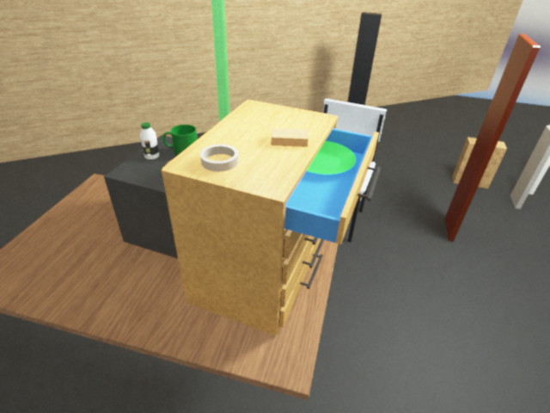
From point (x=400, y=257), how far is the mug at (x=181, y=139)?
1.83 meters.
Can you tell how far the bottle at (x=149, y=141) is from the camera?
1.26 meters.
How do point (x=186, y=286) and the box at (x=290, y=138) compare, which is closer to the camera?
The box at (x=290, y=138).
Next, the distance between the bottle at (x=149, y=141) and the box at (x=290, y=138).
0.56 meters.
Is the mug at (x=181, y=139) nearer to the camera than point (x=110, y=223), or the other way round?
The mug at (x=181, y=139).
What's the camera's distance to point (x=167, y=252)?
1.32 meters.
